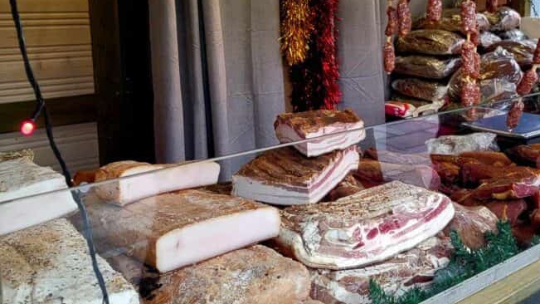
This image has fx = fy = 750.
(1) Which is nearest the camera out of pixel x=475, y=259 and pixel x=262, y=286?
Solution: Pixel x=262, y=286
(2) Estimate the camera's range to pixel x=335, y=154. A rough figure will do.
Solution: 1.6 m
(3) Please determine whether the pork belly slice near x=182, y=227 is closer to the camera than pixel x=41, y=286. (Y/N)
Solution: N
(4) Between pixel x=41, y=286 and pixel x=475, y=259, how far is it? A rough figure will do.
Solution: 0.8 m
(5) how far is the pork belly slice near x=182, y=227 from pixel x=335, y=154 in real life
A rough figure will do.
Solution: 0.5 m
